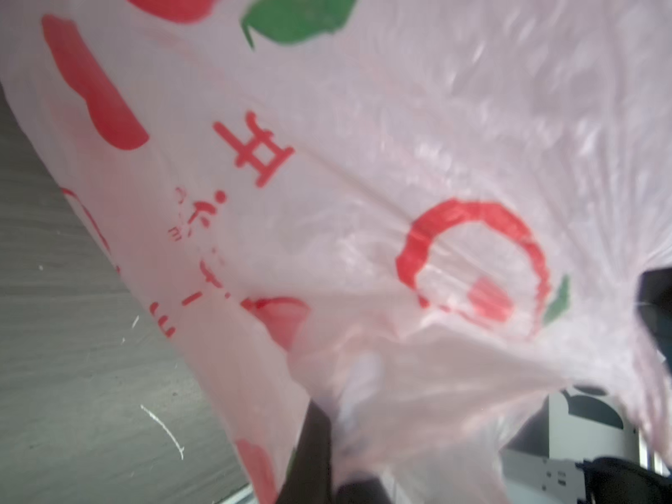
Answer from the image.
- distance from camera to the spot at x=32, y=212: 20.3 centimetres
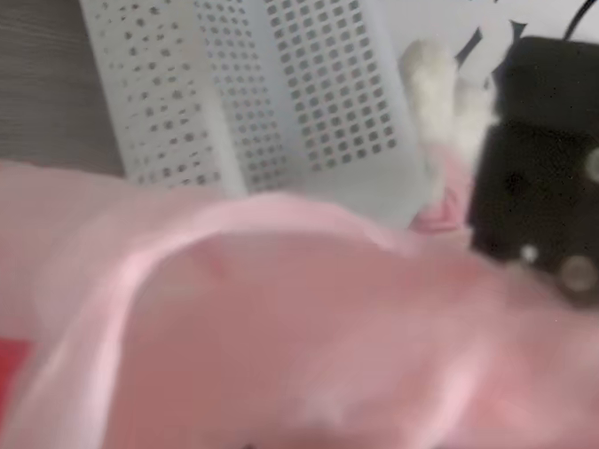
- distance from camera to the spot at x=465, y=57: 76.6 centimetres
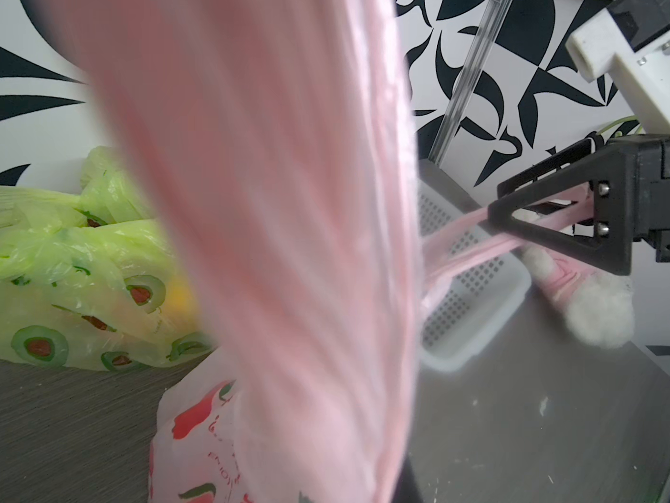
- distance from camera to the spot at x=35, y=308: 32.9 centimetres
